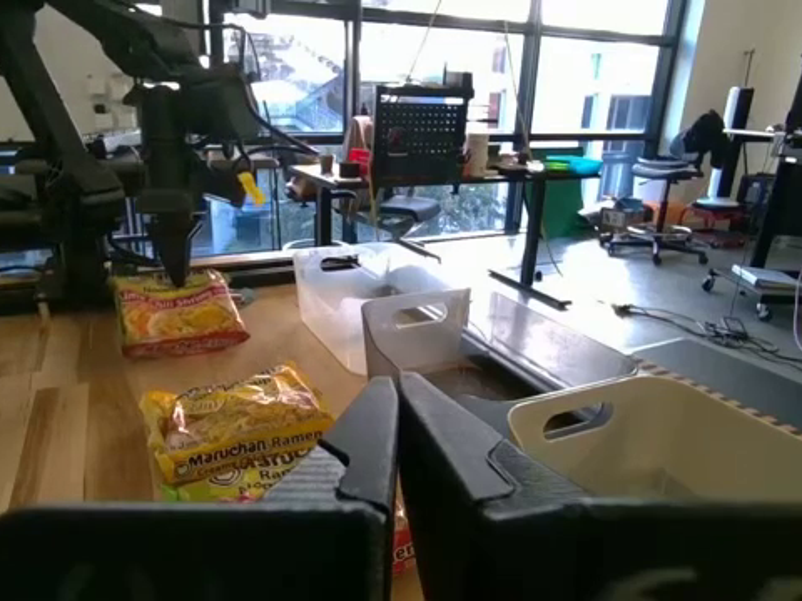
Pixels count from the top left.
<question>From the wrist cam's point of view, where is the yellow chicken packet @ (x=219, y=426) relative to the gripper's aim, horizontally and vertically?</question>
<answer>left 101 mm, down 160 mm</answer>
<question>Robot, how far up or down in your own frame do you need to shift to line up with the white bin @ (x=672, y=444)?</question>
<answer>down 154 mm</answer>
<question>Advance the TCP 260 mm along its approach direction: would it remain short of the white bin @ (x=672, y=444)? Reply YES or NO.</question>
<answer>NO</answer>
<question>need to line the fingers up with the white bin @ (x=672, y=444), which way, left or right?</question>
<answer>right</answer>
<question>Quick one: depth of the yellow chicken packet @ (x=219, y=426)?</question>
<answer>approximately 384 mm</answer>
